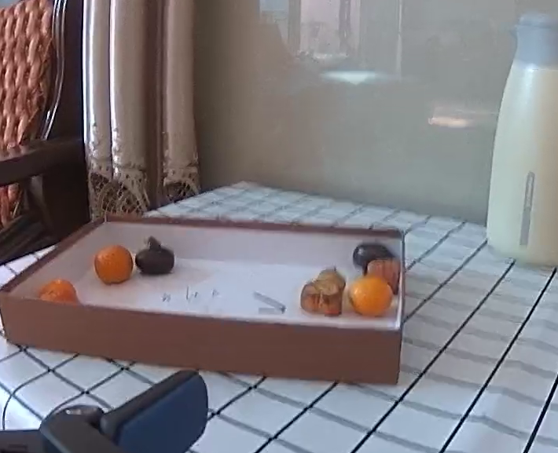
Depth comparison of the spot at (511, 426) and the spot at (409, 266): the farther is the spot at (409, 266).
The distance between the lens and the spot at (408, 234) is 70.9 cm.
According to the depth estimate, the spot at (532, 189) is 56.7 cm from the camera.
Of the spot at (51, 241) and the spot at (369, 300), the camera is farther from the spot at (51, 241).
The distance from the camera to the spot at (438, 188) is 78.3 cm.
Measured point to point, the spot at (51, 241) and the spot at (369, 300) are 75.6 cm apart.
